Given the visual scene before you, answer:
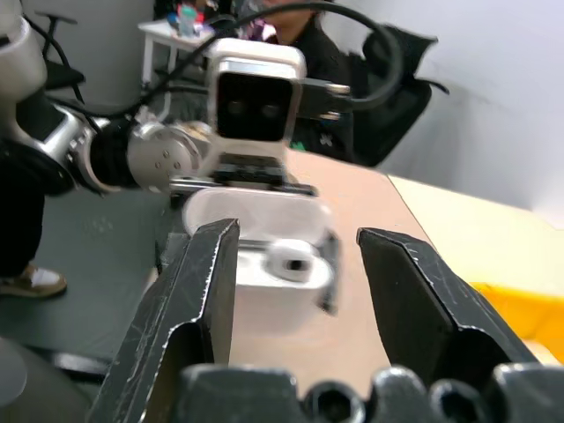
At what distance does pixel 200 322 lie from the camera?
57 millimetres

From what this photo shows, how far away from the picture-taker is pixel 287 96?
0.554ft

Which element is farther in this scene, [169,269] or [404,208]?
[404,208]

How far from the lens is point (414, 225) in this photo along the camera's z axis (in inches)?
22.57

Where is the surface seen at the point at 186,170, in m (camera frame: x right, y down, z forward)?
(-0.069, -0.031, 0.266)

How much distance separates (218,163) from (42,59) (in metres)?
0.195

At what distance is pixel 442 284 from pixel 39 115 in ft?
1.047

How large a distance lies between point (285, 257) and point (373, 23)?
0.179m

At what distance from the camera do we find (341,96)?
183mm

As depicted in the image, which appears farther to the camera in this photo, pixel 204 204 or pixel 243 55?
pixel 243 55

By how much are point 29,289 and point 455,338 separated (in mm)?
1199

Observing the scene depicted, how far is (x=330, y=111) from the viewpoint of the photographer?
0.188 m

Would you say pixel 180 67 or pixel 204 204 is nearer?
pixel 204 204

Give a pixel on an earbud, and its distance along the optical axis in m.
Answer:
[287,259], 0.117 m

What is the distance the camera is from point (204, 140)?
0.864 ft

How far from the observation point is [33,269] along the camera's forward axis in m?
1.013

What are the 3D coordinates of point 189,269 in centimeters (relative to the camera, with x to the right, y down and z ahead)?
(-1.7, 1.1, 6.6)

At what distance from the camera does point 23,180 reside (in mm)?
285
